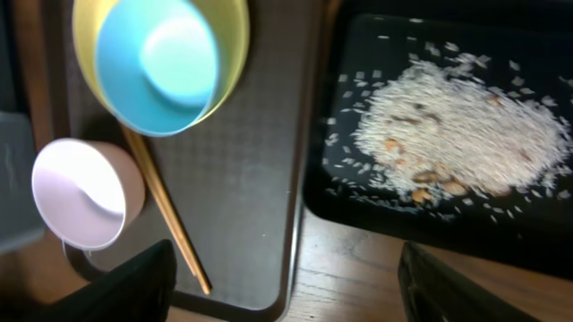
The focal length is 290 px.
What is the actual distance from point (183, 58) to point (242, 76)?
63 mm

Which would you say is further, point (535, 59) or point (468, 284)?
point (535, 59)

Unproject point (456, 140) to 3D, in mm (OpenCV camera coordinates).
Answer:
(146, -16, 245)

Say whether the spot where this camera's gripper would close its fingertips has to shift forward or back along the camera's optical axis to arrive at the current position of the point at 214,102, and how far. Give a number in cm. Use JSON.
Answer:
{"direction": "forward", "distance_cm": 15.8}

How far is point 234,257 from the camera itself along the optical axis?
32.7 cm

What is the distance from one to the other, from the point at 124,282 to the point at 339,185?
9.06 inches

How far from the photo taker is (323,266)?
12.06 inches

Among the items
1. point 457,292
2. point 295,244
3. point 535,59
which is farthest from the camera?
point 295,244

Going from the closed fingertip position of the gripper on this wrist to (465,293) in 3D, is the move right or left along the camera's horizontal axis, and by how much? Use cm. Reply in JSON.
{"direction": "right", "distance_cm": 4.0}

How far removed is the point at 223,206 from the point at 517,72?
0.291m

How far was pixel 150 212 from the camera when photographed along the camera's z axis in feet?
1.117

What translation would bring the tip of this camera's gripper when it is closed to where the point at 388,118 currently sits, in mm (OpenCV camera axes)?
(92, -71, 160)

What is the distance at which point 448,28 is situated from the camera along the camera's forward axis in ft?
0.759

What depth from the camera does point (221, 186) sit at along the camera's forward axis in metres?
0.311

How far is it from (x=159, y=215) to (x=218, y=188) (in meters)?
0.086

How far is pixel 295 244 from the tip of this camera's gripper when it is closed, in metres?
0.217

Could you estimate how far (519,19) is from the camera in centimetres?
21.8

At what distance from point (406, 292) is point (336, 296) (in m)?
0.246

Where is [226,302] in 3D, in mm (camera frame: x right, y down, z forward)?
(-67, 170, 343)

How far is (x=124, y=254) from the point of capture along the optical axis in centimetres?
36.5

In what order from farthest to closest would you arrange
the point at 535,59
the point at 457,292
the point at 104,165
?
the point at 104,165 > the point at 535,59 > the point at 457,292

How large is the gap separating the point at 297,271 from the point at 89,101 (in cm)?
30.1

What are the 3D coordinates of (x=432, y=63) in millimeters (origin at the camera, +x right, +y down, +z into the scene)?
(124, -79, 239)

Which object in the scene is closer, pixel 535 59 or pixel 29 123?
pixel 535 59

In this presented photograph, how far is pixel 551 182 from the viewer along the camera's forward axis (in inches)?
9.32

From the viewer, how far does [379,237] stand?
0.286 meters
